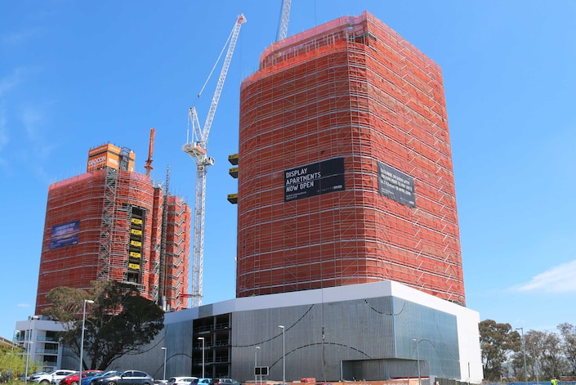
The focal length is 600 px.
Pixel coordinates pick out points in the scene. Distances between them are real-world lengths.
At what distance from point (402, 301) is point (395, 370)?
28.0 ft

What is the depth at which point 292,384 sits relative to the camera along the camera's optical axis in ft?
206

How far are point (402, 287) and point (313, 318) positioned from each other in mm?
12185

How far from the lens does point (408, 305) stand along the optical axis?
76.4 meters

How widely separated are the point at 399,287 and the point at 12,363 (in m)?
49.1

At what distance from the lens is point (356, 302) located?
7565 cm

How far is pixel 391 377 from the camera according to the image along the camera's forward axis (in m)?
72.1

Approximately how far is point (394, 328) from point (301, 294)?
13.5 meters

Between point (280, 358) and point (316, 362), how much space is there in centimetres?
549

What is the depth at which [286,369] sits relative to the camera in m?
77.7

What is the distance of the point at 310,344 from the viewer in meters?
76.9

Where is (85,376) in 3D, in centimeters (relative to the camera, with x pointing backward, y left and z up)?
(-6493, 2238, -2034)

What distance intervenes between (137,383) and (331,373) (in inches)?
1086

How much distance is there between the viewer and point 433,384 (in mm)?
69128

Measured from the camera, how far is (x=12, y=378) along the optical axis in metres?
61.0

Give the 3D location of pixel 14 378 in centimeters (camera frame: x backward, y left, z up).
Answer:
(-6393, 2985, -2036)

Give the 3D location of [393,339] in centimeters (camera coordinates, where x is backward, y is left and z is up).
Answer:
(-7190, -1269, -1778)

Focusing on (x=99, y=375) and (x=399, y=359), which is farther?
(x=399, y=359)

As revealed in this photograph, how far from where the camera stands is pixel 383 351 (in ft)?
236
